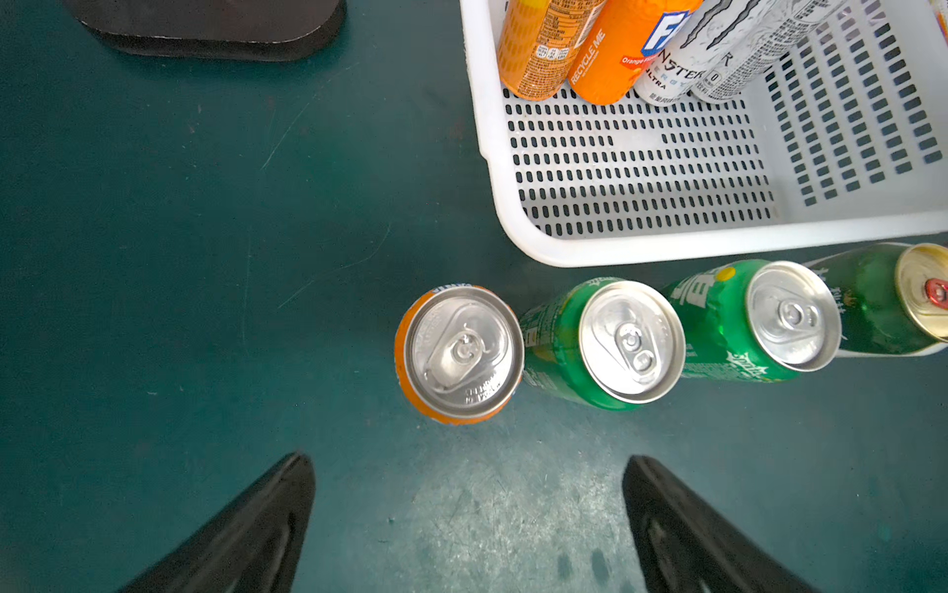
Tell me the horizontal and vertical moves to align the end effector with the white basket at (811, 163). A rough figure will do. 30 cm to the right / 5 cm up
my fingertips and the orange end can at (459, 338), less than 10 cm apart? yes
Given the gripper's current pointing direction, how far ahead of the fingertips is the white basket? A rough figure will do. roughly 25 cm
